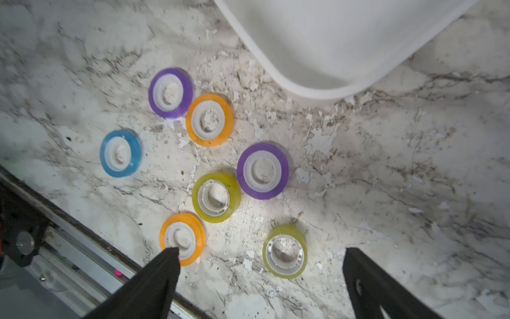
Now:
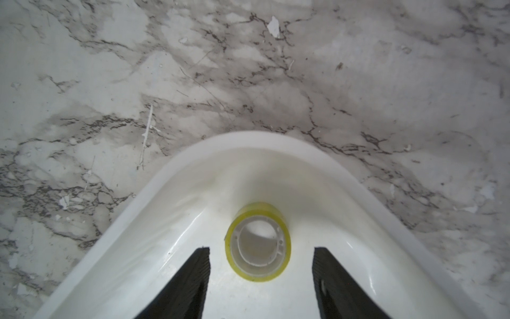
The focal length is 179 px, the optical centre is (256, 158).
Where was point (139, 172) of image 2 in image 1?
out of view
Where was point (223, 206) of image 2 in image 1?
out of view
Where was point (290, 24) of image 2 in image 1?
out of view
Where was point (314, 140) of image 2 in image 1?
out of view
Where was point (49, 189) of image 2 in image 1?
out of view
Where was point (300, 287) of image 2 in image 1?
out of view
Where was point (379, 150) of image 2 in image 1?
out of view
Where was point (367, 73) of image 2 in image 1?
out of view
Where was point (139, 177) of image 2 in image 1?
out of view
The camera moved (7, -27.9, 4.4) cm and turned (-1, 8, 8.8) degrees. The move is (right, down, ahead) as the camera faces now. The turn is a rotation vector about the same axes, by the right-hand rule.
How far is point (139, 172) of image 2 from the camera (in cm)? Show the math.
In image 1: out of view, so can't triangulate
Depth ≈ 13.0 cm
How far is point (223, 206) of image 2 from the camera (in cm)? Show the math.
In image 1: out of view, so can't triangulate
Depth ≈ 12.5 cm
